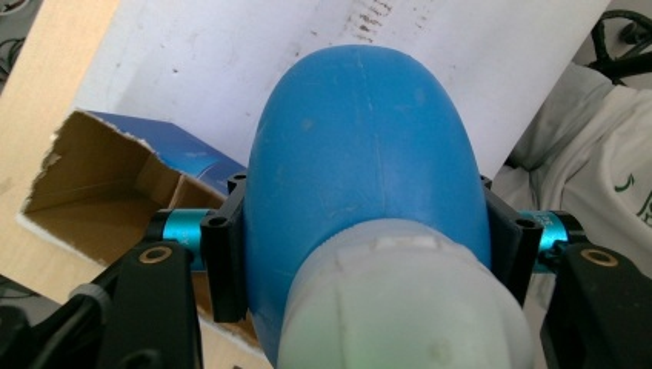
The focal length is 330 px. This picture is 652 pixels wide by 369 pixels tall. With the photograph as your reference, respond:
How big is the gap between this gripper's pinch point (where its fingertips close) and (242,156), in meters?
0.327

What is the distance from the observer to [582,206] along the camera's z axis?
50.4cm

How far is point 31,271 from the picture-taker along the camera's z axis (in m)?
0.455

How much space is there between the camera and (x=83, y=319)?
63mm

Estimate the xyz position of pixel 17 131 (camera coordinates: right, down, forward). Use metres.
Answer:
(-0.397, -0.069, 0.427)

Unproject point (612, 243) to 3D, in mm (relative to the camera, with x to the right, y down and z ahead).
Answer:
(410, 84, 474)

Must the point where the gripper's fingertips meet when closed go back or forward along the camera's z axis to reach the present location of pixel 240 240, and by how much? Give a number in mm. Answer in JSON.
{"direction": "back", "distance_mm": 28}

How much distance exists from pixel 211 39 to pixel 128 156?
16.7 cm

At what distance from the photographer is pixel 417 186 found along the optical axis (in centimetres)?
7.5

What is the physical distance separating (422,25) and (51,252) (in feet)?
1.863

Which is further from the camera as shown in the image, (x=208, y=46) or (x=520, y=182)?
(x=520, y=182)

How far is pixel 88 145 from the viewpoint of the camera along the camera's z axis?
0.290 m

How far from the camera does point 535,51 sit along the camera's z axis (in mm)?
405

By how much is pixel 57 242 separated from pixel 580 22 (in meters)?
0.721

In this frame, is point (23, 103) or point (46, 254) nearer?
point (23, 103)

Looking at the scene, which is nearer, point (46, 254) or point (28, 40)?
point (28, 40)

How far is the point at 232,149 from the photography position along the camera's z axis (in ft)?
1.365

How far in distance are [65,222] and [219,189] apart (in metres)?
0.140

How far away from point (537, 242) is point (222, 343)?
0.477 metres

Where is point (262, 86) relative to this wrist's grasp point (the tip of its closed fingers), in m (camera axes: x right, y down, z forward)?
(-0.087, -0.127, 0.293)

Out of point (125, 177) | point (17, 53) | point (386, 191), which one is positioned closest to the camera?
point (386, 191)

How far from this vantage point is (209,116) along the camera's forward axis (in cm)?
41.0

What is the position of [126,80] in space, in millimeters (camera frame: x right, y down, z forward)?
(-242, -126, 403)

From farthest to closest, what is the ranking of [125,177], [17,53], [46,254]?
[17,53] > [46,254] > [125,177]

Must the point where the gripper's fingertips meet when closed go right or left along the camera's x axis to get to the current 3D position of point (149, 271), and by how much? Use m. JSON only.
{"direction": "left", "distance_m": 0.045}

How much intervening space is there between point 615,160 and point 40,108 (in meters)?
0.800

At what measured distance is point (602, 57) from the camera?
3.156 ft
